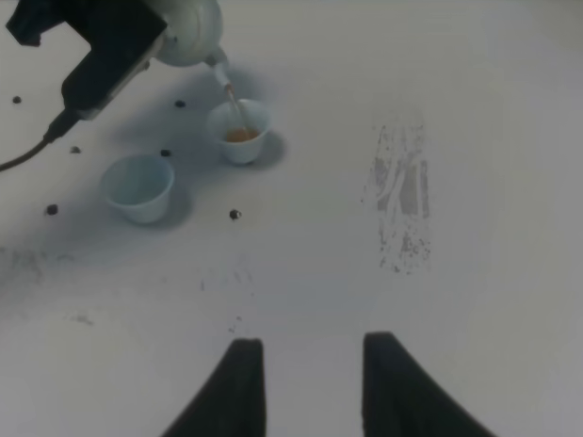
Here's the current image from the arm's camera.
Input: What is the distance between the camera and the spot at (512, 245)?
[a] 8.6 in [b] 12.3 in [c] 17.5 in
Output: c
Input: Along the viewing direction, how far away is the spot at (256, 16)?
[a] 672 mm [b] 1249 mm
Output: a
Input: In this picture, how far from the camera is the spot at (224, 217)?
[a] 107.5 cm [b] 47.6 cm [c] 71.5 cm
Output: b
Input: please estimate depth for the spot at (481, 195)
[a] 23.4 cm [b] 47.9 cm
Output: b
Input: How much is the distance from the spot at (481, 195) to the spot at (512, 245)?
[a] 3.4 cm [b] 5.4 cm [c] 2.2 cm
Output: b
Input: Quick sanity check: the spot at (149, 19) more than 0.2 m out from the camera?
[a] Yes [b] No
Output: a
